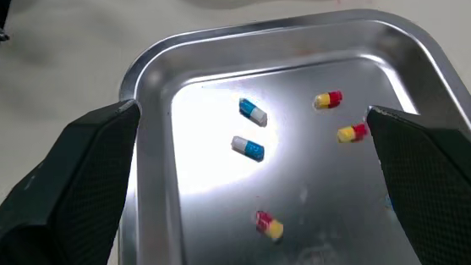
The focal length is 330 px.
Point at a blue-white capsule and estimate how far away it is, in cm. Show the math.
Pixel: (249, 109)
Edges: (239, 103), (266, 122)
Size in pixels = √((266 - 239)² + (122 - 103)²) = 33 px
Real size ≈ 2.2 cm
Depth = focal length · real size / size in pixels = 330 · 2.2 / 33 = 22.0 cm
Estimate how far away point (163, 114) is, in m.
0.224
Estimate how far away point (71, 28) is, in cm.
27.0
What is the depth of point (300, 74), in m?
0.242
